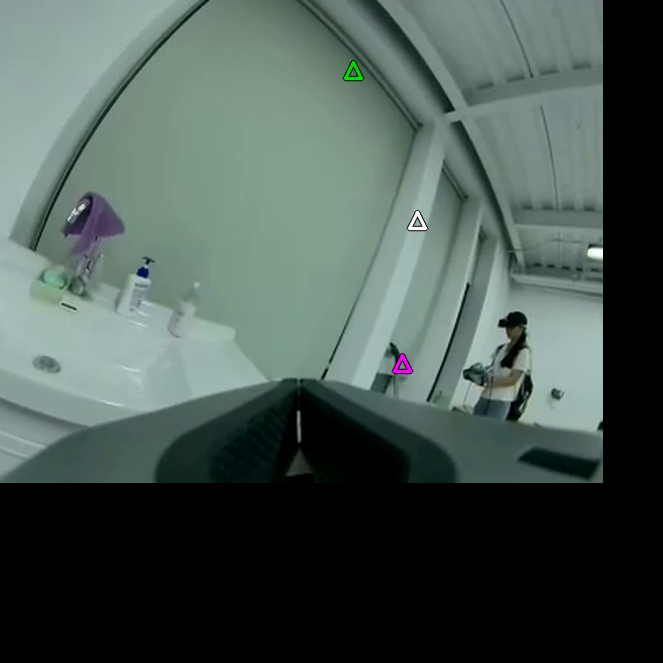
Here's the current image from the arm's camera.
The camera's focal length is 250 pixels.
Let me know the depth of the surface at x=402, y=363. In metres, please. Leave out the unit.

1.89

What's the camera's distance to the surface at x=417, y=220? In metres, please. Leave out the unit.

1.56

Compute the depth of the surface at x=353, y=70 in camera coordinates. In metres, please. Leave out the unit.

1.43

